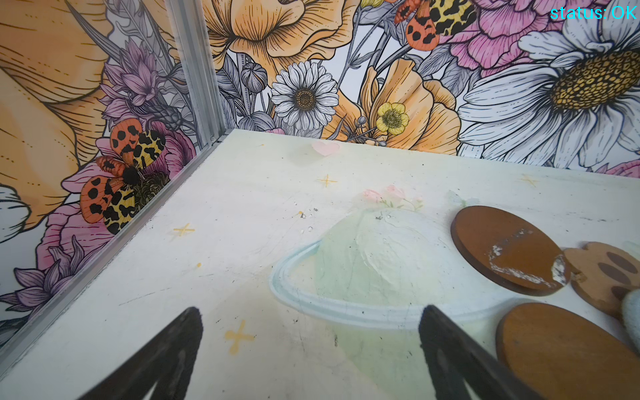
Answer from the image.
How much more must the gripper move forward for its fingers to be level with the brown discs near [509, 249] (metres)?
0.127

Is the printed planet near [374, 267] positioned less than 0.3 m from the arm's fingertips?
Yes.

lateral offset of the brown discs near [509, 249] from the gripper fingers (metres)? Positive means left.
-0.216

